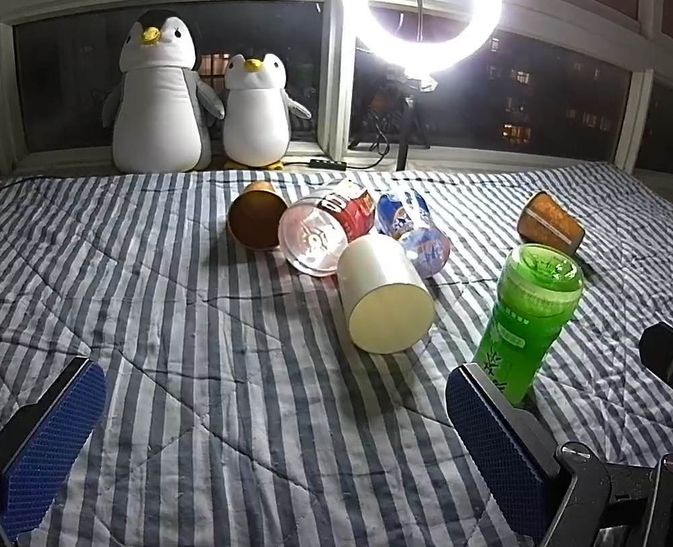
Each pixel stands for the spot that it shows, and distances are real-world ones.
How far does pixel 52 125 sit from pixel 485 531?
3.127ft

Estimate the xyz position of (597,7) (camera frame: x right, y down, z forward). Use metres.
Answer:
(0.688, -0.627, 0.727)

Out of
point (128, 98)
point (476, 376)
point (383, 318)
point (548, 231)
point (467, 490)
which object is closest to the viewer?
point (476, 376)

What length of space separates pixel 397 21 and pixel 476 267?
0.506m

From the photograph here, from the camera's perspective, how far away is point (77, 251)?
42.7 cm

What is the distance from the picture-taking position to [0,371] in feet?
0.869

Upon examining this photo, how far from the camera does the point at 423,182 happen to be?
704mm

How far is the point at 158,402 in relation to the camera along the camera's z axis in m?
0.282

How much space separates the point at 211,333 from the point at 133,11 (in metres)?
0.647

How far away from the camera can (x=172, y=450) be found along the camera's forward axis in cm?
25.1

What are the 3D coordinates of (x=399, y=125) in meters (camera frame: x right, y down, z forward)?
(0.123, -0.272, 0.738)

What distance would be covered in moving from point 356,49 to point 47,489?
810 millimetres

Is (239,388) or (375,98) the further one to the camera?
(375,98)

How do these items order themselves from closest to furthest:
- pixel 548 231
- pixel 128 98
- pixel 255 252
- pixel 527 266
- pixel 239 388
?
pixel 527 266 < pixel 239 388 < pixel 255 252 < pixel 548 231 < pixel 128 98

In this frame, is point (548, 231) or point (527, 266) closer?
point (527, 266)

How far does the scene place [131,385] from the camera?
0.289 metres

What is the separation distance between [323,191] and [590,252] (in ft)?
1.385

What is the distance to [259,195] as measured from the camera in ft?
1.485

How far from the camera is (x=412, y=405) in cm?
31.2

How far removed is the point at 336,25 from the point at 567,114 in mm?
663

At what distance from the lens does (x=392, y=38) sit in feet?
2.033

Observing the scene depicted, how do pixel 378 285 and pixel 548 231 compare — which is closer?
pixel 378 285

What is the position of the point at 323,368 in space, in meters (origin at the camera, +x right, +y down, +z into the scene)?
(-0.010, 0.078, 0.337)
